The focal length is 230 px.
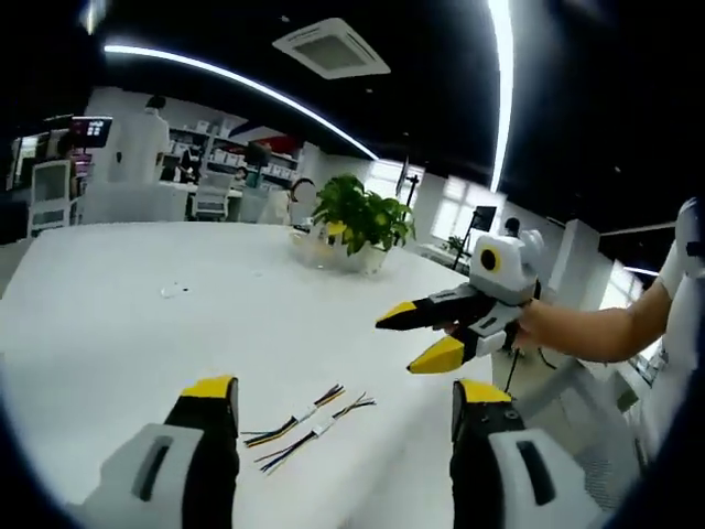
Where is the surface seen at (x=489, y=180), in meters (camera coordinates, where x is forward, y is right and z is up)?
(4.369, 3.274, 2.178)

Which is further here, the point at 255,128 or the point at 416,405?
the point at 255,128

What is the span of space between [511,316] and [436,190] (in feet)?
18.825

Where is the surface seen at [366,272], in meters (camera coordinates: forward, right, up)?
(0.825, 0.061, 0.003)

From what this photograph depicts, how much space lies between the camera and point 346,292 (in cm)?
64.1

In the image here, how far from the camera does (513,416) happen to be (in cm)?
6.2

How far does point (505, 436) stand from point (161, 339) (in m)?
0.377

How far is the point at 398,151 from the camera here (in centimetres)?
513.4

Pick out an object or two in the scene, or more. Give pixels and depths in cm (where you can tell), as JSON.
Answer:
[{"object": "big white tabletop", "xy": [165, 319], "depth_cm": 28.4}, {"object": "potted plant", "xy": [361, 216], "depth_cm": 74.7}, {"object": "glass bowl", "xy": [332, 256]}, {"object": "white table", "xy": [131, 332]}]

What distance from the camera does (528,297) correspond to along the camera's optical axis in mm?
197

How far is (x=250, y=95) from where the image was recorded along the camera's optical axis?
3.706 m

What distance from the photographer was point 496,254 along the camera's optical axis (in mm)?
205

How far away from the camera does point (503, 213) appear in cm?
454.0

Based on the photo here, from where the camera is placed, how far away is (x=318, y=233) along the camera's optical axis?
939mm

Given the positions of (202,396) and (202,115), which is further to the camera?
(202,115)

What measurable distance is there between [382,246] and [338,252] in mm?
167

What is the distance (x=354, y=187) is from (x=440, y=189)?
17.083 ft

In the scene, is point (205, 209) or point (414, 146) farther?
point (414, 146)
